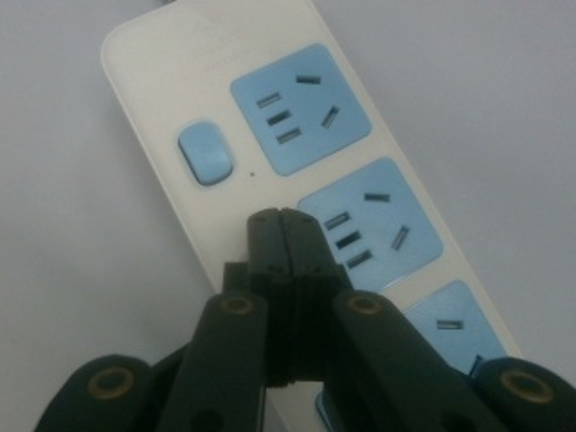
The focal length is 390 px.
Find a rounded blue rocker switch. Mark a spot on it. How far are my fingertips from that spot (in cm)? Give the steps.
Where the fingertips would meet: at (275, 238), depth: about 11.2 cm
Rounded blue rocker switch: at (204, 152), depth: about 11.4 cm
Ahead = object depth - fingertip depth = 11.4 - 11.2 = 0.2 cm
Right of the fingertips: about -2.0 cm
Down from the fingertips: about -2.5 cm
Total distance = sqrt(ahead^2 + right^2 + down^2) = sqrt(0.2^2 + (-2.0)^2 + (-2.5)^2) = 3.2 cm
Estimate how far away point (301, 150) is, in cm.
11.7
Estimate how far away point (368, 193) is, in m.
0.116
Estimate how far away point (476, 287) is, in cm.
11.4
